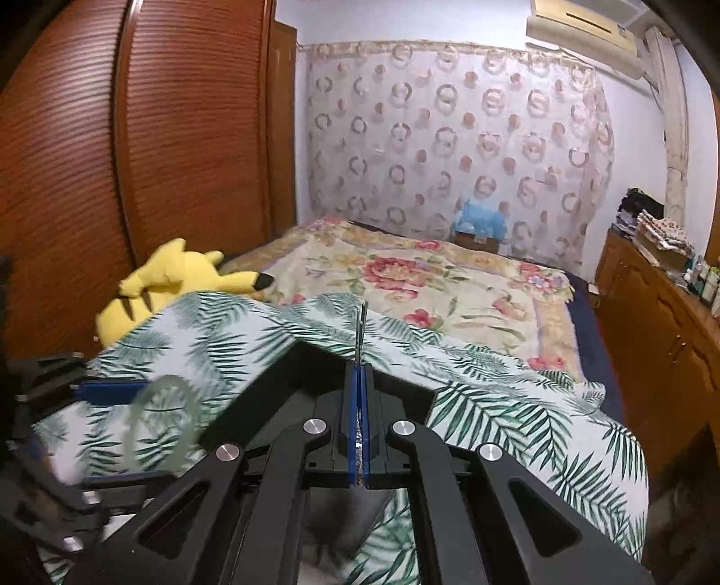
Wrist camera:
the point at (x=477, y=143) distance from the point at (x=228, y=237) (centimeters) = 162.7
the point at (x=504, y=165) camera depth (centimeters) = 150.3
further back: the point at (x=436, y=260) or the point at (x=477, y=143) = point at (x=477, y=143)
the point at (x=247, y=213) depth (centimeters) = 116.9
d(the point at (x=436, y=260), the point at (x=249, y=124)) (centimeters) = 104.2
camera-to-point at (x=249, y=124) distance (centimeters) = 98.2
